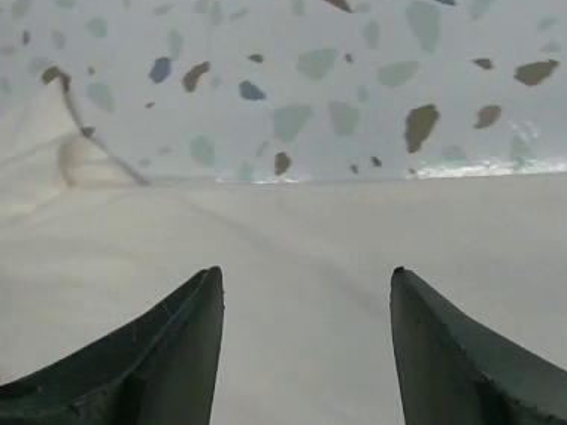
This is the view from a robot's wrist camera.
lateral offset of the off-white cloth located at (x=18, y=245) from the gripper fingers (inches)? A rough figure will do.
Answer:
7 left
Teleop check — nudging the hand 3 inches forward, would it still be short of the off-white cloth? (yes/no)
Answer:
yes
